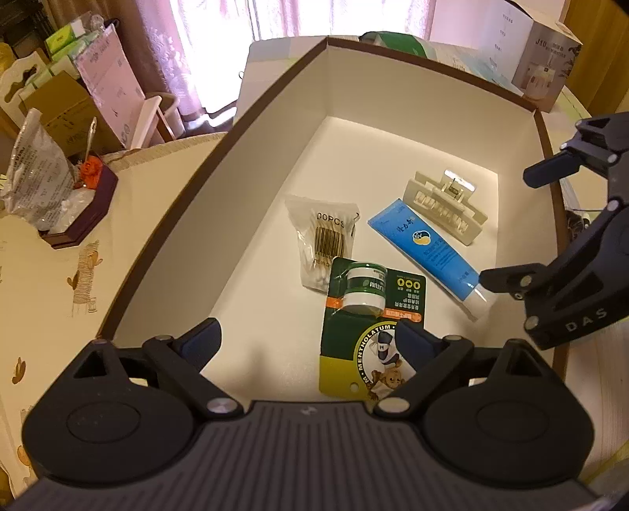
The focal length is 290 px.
Question: What's the z-distance of the white-lined box located at (393, 130) from the camera?
Answer: 339mm.

Question: What distance separates the white-lined box located at (393, 130) from the point at (241, 90)?
Answer: 243mm.

Question: Which is the more faraway one, the point at (241, 90) or the point at (313, 16)?
Answer: The point at (313, 16).

Question: is the point at (163, 368) more distant from the lens than the point at (376, 292)
True or false?
Answer: False.

Question: Depth of the point at (373, 15) from the viewer?
Answer: 1061mm.

Question: What's nearer the camera in this picture, the point at (218, 403) or the point at (431, 175)?
Answer: The point at (218, 403).

Question: Between the point at (373, 15) and the point at (163, 368), what's the distance?
Answer: 1582mm.

